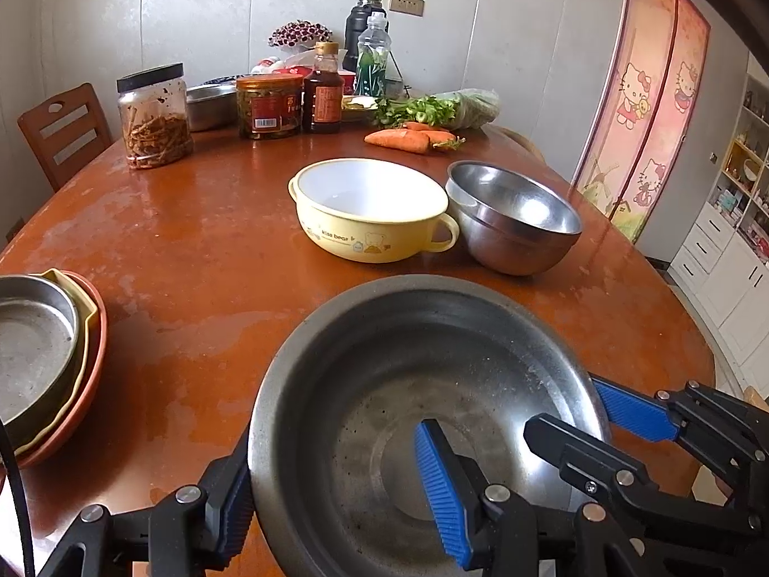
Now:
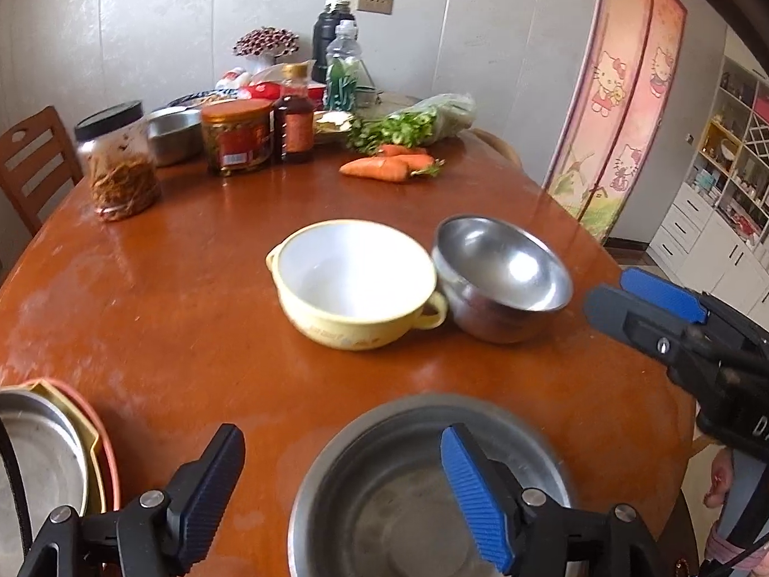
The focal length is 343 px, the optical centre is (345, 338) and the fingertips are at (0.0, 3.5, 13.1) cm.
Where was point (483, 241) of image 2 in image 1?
[497, 187]
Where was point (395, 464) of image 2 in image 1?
[393, 362]
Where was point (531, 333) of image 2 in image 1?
[544, 261]
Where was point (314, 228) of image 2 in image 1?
[333, 162]
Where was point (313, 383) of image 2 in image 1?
[322, 288]
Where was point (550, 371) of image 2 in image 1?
[563, 311]
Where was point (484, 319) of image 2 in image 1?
[496, 239]
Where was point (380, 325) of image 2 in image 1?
[391, 227]
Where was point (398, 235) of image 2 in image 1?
[414, 173]
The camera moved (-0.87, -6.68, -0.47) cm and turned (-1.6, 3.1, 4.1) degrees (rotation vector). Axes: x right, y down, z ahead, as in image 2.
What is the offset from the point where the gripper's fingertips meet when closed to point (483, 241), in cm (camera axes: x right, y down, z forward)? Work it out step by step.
Match in image 1: (497, 187)
Lens distortion: too large to triangulate
Depth by eye ≈ 26.9 cm
Right of the camera ≈ 11.8 cm
Down from the camera ≈ -8.3 cm
From the fingertips = (right, down, depth) - fingertips = (11.8, -8.3, 26.9) - (0.0, 3.5, 13.1) = (11.8, -11.8, 13.8) cm
Is that point where the fingertips would close? no
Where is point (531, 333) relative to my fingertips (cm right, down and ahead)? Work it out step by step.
Match in image 1: (544, 261)
Lens distortion: too large to triangulate
Depth by eye ≈ 22.9 cm
Right of the camera ≈ 13.9 cm
Down from the camera ≈ -0.3 cm
From the fingertips = (right, down, depth) - fingertips = (13.9, -0.3, 22.9) - (0.0, 3.5, 13.1) = (13.9, -3.8, 9.8) cm
Is that point where the fingertips would close? no
